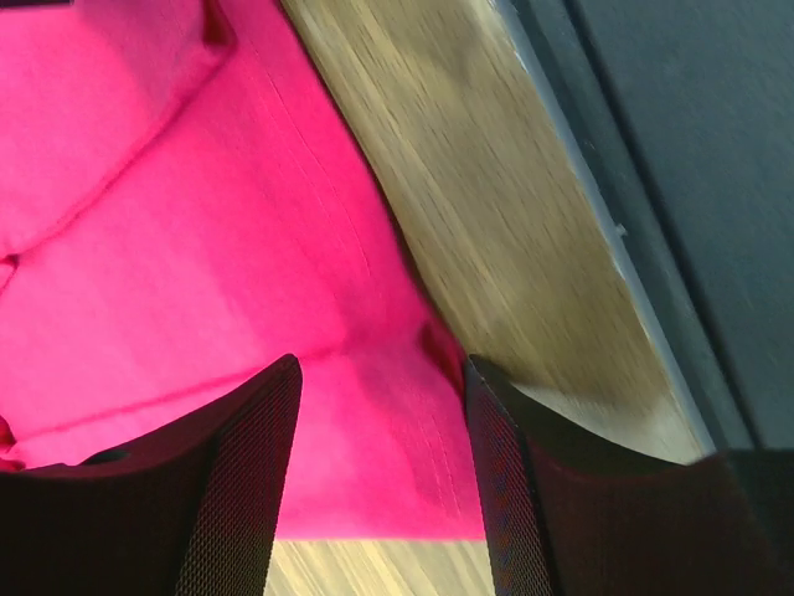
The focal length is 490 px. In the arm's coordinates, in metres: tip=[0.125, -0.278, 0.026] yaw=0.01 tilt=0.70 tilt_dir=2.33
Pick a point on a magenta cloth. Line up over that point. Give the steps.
Magenta cloth: at (230, 245)
Going straight down, the gripper lands at: (402, 346)
Offset right in the picture ~ -0.076 m
Offset up in the picture ~ 0.026 m
Picture right, in the arm's axes = (cos(yaw), sin(yaw)) = (cos(0.01), sin(0.01)) = (1.000, 0.010)
Picture up, in the arm's axes = (-sin(yaw), cos(yaw)) = (-0.010, 1.000)
Move = offset right * picture right + offset up * picture up = -0.076 * (1.000, 0.010) + 0.026 * (-0.010, 1.000) = (-0.076, 0.025) m
Target = tip + move = (0.125, -0.278) + (-0.076, 0.025) = (0.049, -0.253) m
Length of the move = sqrt((-0.076)**2 + 0.025**2) = 0.080 m
Lined up before the move (within 0.02 m)? 0.080 >= 0.02, so no
